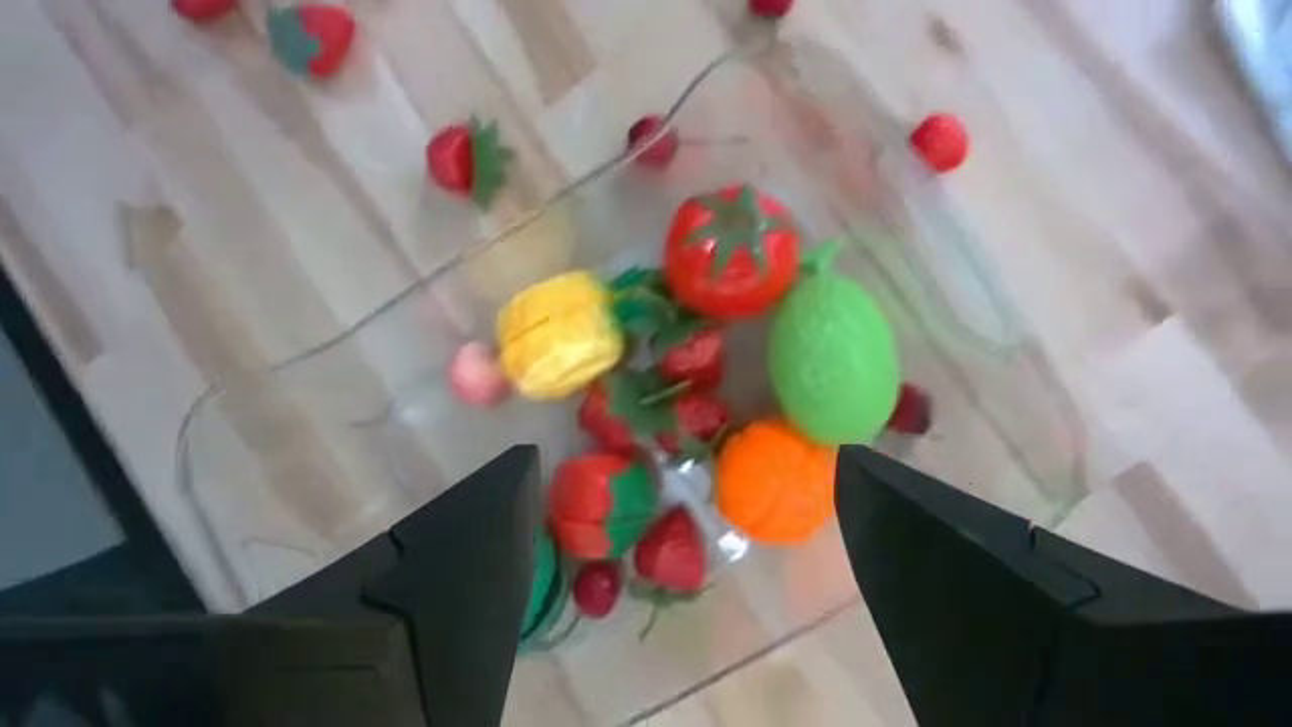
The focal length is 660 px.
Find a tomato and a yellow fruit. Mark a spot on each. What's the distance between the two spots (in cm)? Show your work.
Tomato: at (731, 247), depth ~ 24.8 cm
Yellow fruit: at (556, 334), depth ~ 26.6 cm
Offset across the image ~ 7.6 cm
Depth offset = 26.6 - 24.8 = 1.8 cm
Straight-line distance = sqrt(offset across the image**2 + depth offset**2) = sqrt(7.6**2 + 1.8**2) = 7.8 cm
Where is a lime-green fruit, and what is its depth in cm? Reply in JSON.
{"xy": [832, 360], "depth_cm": 24.9}
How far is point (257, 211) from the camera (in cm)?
33.3
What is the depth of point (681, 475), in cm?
30.1
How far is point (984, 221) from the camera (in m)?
0.287
